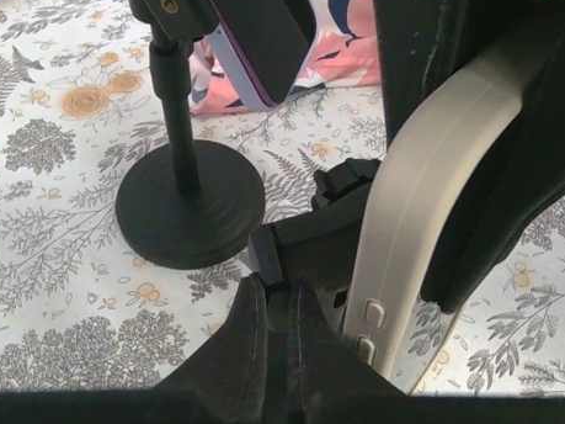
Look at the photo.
Now find how far the surface at (14,36) is from the surface at (238,382). Report lengths in centimetres. -> 54.5 cm
how much farther is the surface at (105,186) compared to the surface at (504,203)
Report lengths in centimetres. -> 32.7 cm
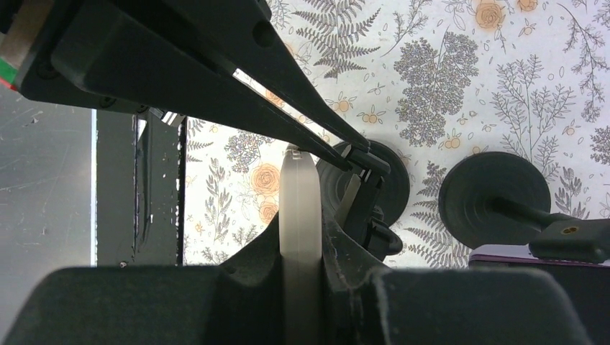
Now find how far the surface at (491,222) is from the surface at (144,263). Report lengths in centimetres. -> 42.8 cm
how much farther is the surface at (144,263) compared to the surface at (479,215)
Report lengths in centimetres. -> 8.0 cm
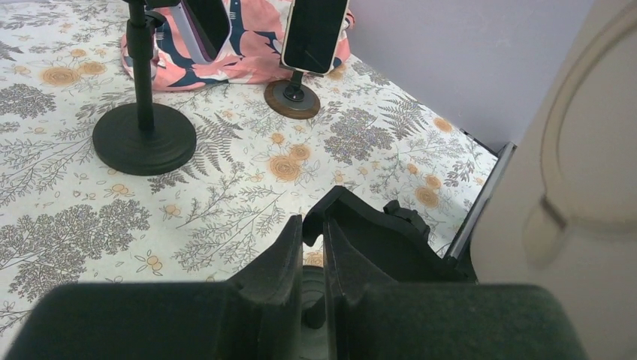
Now find how far the surface at (234,227) is from the surface at (267,108). Report lengths in centimetres. -> 22.1 cm
how much farther is the surface at (267,108) compared to the surface at (135,271)
Report lengths in centimetres. -> 20.5 cm
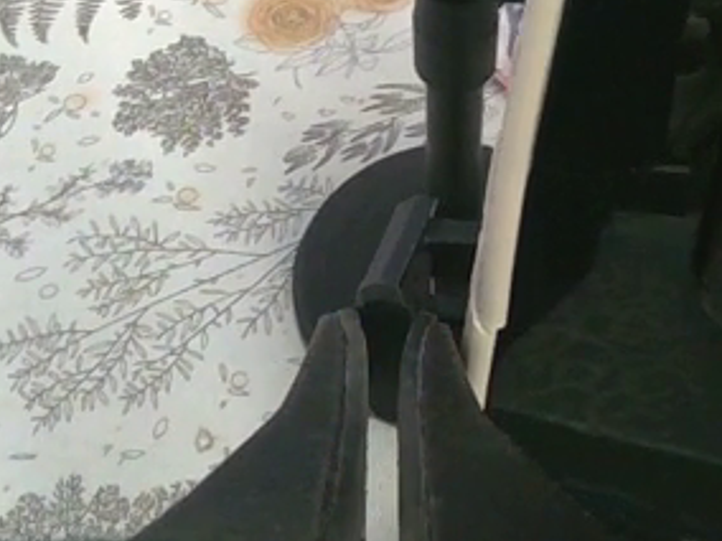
Now find how far the surface at (702,186) is from the surface at (408,471). Report lengths in centimetres. -> 5.7 cm
how much farther is the surface at (230,64) compared to the surface at (408,471)
Report lengths in centimetres. -> 36.0 cm
